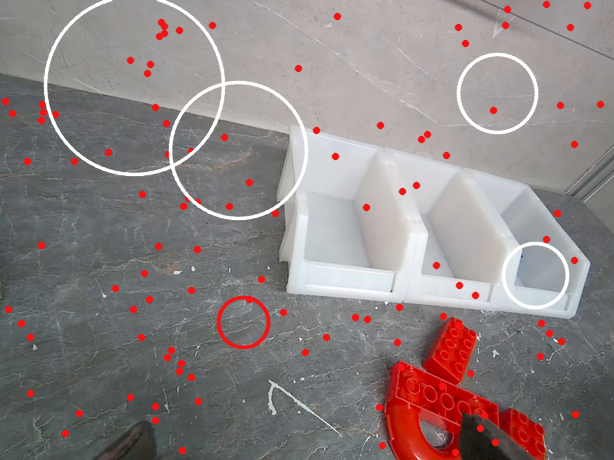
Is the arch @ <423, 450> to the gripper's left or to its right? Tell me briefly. right
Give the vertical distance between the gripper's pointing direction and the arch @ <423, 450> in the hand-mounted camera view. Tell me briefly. Looks like 14.3 centimetres down.
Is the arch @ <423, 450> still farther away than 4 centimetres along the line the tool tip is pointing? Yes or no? yes
